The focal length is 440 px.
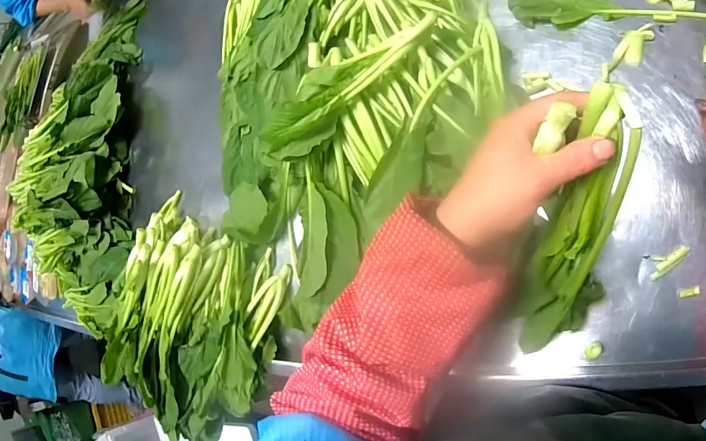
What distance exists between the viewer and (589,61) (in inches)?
18.79

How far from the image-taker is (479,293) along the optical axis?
0.907ft

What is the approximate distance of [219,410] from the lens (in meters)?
0.638

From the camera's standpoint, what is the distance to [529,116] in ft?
0.867

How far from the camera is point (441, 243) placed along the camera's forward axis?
0.270 metres

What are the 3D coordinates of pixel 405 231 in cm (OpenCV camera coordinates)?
(3.4, 0.7, 28.3)

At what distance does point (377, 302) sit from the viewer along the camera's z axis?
0.947 ft

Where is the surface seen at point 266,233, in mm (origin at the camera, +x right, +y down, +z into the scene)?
(-130, 17, 646)

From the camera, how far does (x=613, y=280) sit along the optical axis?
0.448 m

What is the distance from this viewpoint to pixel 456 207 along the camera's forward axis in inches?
10.99

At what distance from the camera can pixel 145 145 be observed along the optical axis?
3.007 ft

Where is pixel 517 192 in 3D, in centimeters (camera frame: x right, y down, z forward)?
(10.0, -1.8, 25.8)

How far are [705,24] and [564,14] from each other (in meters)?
0.195
